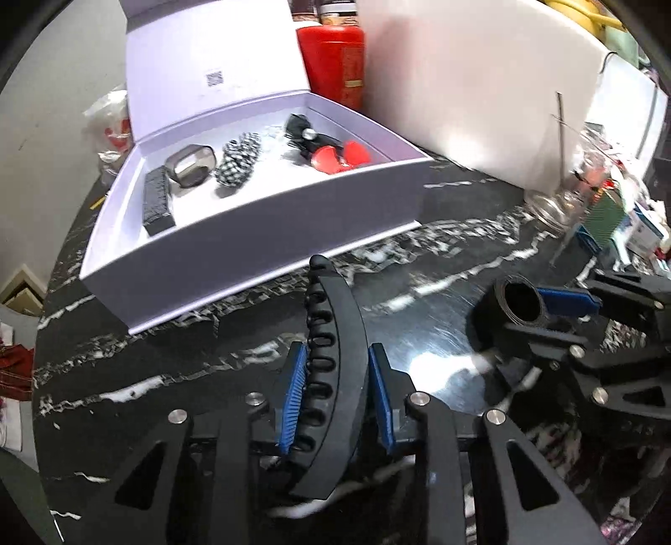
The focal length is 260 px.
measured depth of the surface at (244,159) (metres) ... 0.20
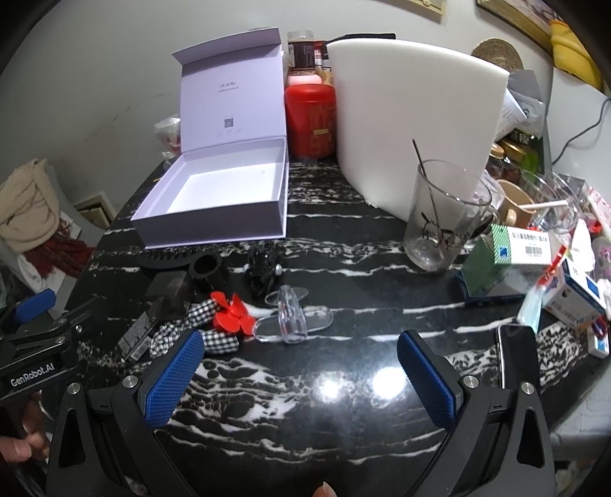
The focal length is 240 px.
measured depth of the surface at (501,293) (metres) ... 0.21
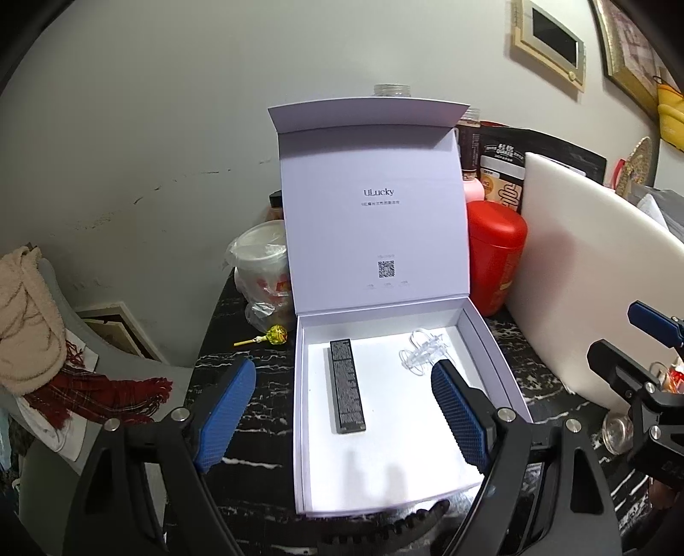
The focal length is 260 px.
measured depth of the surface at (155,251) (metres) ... 0.50
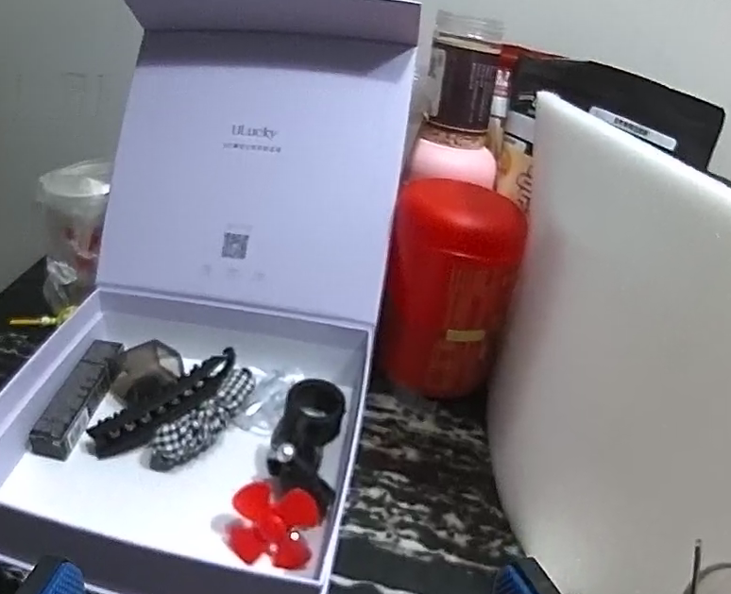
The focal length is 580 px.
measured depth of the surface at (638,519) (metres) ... 0.26
